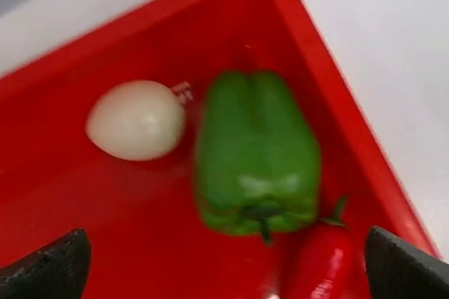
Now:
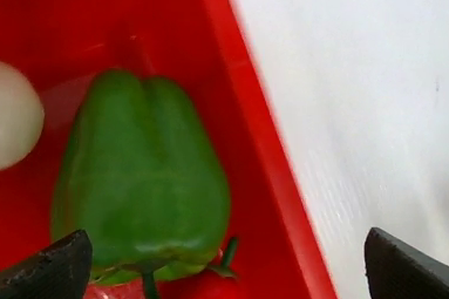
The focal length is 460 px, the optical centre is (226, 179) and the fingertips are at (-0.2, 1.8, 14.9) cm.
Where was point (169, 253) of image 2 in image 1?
[274, 202]
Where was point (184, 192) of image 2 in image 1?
[277, 150]
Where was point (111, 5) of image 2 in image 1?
[219, 25]
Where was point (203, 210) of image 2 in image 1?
[294, 162]
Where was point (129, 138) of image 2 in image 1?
[235, 116]
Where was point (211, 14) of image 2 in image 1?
[284, 14]
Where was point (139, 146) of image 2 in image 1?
[242, 121]
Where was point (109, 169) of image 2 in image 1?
[223, 140]
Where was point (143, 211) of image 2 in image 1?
[248, 168]
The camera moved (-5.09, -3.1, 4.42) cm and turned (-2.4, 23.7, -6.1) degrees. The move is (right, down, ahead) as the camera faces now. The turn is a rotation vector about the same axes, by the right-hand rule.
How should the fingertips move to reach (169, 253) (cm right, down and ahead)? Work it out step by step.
Same point in image 1: (274, 202)
Lens distortion: small
Corrected for the turn = (274, 202) rotated by (2.4, -23.7, 6.1) degrees = (77, 178)
Disparity in x = 77 − 169 = -92 px
Pixels from centre = 77 − 226 = -149 px
Depth = (focal length × move right − pixels from centre × move ahead) / disparity = (460 × (-5.09) − (-149) × 4.42) / (-92) = (-2341.4 − (-658.58)) / (-92) = -1682.82 / (-92) = 18.3 cm
Right of the camera = (x − centre x) × depth / focal length = (169 − 226) × 18.3 / 460 = -2.3 cm
Down from the camera = (y − centre y) × depth / focal length = (253 − 179) × 18.3 / 460 = 2.9 cm
From the fingertips = (right, down, depth) − fingertips = (-2.3, 2.9, 18.3) − (-0.2, 1.8, 14.9) = (-2.1, 1.1, 3.4) cm
Between the fingers? no
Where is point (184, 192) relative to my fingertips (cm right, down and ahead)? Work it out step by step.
Same point in image 1: (277, 150)
Lens distortion: small
Corrected for the turn = (277, 150) rotated by (2.4, -23.7, 6.1) degrees = (86, 124)
Disparity in x = 86 − 184 = -98 px
Pixels from centre = 86 − 226 = -140 px
Depth = (focal length × move right − pixels from centre × move ahead) / disparity = (460 × (-5.09) − (-140) × 4.42) / (-98) = (-2341.4 − (-618.8)) / (-98) = -1722.6 / (-98) = 17.6 cm
Right of the camera = (x − centre x) × depth / focal length = (184 − 226) × 17.6 / 460 = -1.6 cm
Down from the camera = (y − centre y) × depth / focal length = (192 − 179) × 17.6 / 460 = 0.5 cm
From the fingertips = (right, down, depth) − fingertips = (-1.6, 0.5, 17.6) − (-0.2, 1.8, 14.9) = (-1.4, -1.3, 2.7) cm
Between the fingers? no
